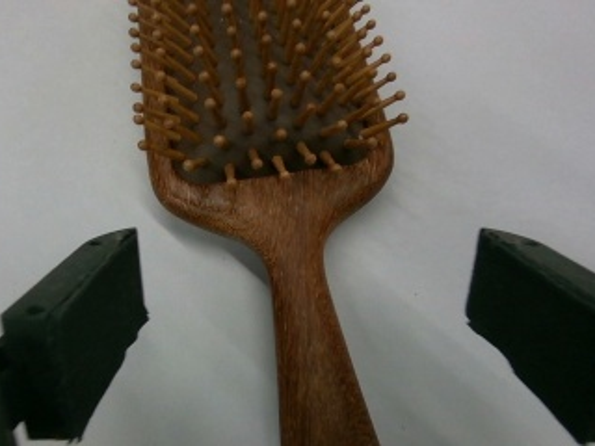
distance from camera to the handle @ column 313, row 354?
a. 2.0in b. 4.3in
b
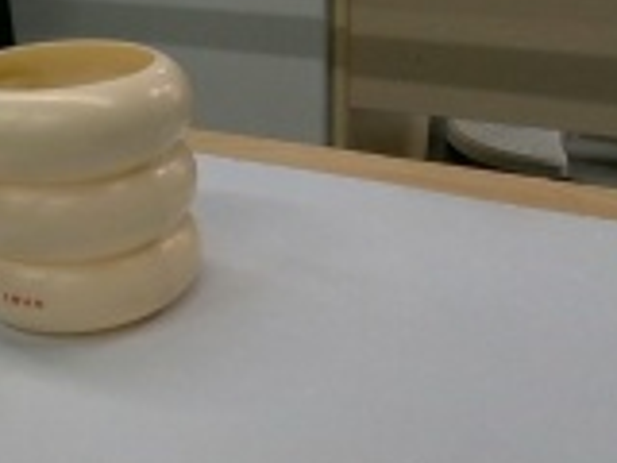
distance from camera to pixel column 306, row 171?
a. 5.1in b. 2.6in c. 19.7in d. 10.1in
c
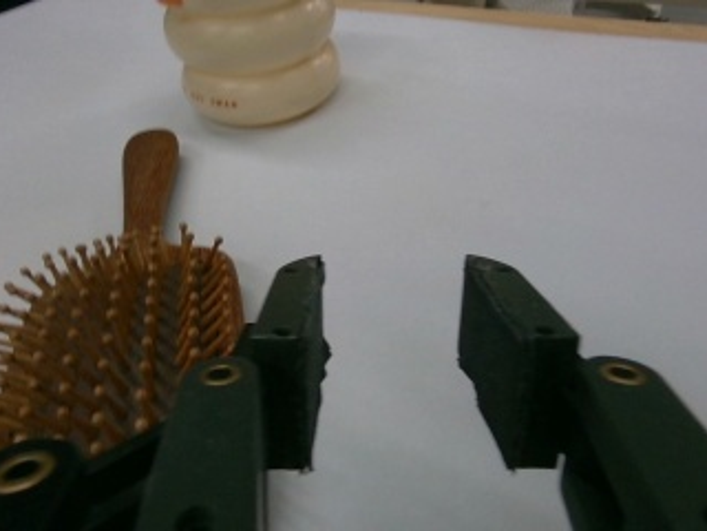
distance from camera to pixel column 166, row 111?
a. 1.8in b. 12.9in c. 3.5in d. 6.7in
b
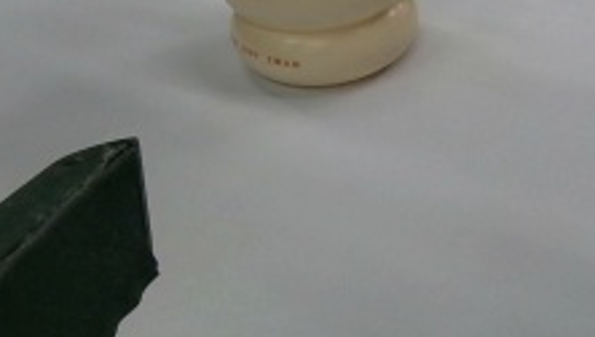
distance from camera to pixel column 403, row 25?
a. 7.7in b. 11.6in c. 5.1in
b
